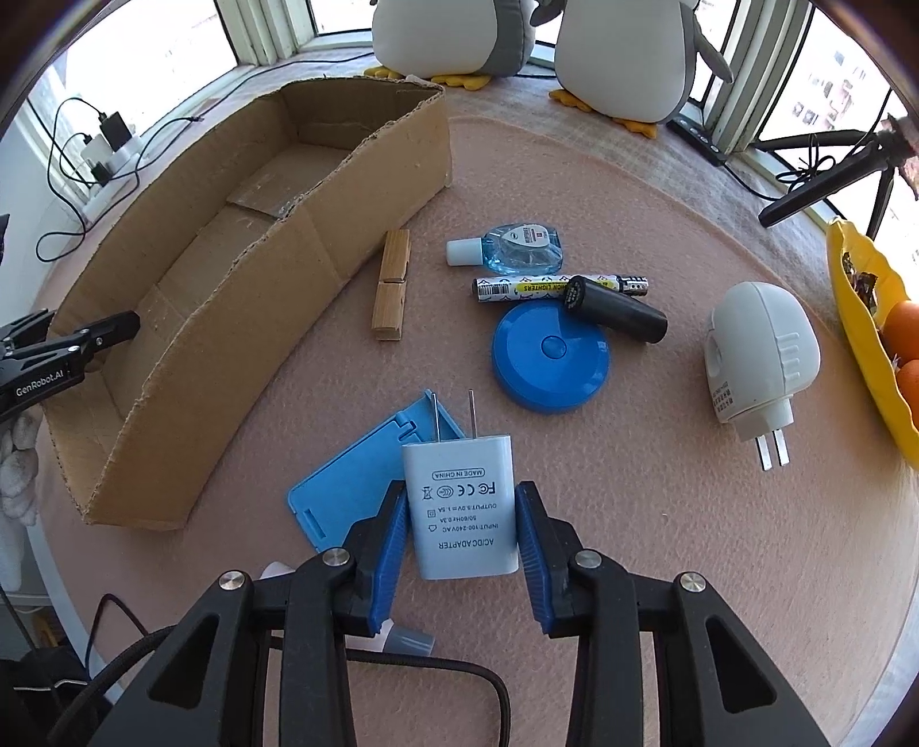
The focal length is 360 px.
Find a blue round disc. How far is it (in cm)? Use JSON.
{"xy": [550, 359], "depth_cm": 13.8}
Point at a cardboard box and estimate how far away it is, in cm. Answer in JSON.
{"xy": [228, 258], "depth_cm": 17.5}
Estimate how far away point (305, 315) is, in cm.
14.5
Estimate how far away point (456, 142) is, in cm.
20.5
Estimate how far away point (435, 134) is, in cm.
14.1
